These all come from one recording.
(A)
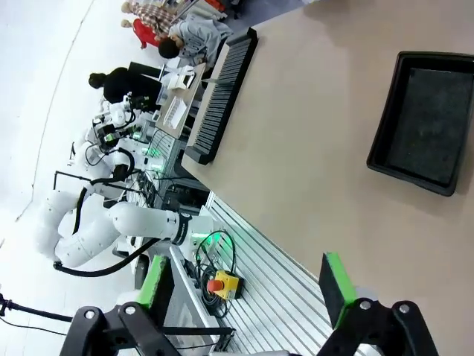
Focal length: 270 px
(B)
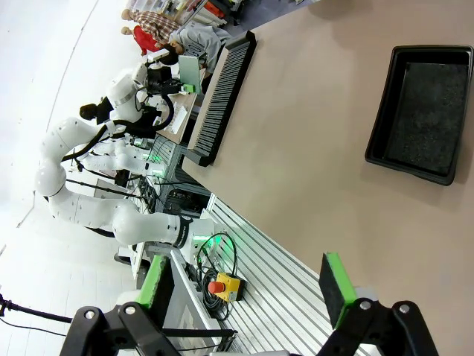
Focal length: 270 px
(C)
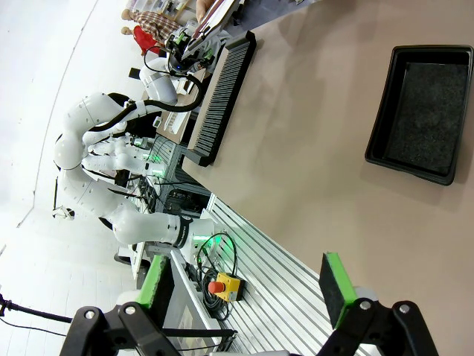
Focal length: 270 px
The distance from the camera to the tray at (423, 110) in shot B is 0.294 meters.
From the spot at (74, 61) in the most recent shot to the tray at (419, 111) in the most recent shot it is 5.382 meters.
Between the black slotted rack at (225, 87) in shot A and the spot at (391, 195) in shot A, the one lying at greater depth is the black slotted rack at (225, 87) in shot A.
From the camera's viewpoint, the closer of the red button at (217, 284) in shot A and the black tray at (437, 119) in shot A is the black tray.
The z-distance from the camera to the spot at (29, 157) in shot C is 4.139 meters.
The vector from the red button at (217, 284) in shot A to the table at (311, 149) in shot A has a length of 0.522 meters.
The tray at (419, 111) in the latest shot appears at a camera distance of 0.300 meters.
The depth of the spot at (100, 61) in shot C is 4.269 meters.
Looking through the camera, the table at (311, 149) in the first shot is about 0.492 meters away.
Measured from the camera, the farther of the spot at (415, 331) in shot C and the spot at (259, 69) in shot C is the spot at (259, 69) in shot C.
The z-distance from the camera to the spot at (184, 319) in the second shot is 0.974 meters.
